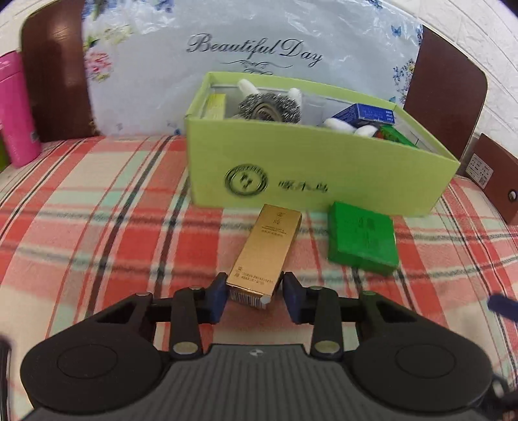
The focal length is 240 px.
[request] In the sentence 'the lime storage box seen at 242,163 is ___ than the gold carton seen at 252,279', which word makes the sentence true, smaller or bigger?
[reply] bigger
[request] Compared with the gold carton seen at 252,279, is the lime storage box seen at 242,163 the object that calls for a narrower grip from the robot hand?
[reply] no
[request] Taking max over x of the image's centre point and the green box seen at 362,240, which would be picked, the centre or the object?
[reply] the object
